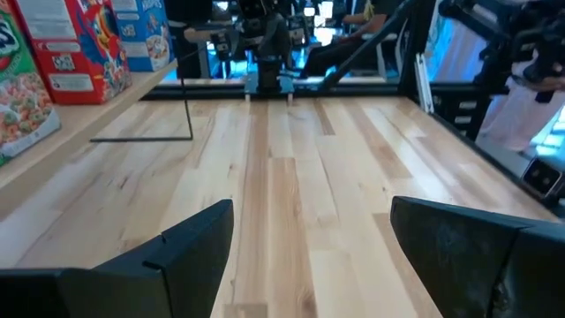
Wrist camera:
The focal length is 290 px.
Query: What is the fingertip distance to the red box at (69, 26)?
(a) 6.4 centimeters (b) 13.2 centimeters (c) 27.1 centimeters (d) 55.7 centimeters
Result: c
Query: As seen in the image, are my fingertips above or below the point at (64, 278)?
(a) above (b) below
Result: a
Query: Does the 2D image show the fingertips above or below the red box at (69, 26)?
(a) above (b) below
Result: b
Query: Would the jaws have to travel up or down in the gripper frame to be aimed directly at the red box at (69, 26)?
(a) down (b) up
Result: b
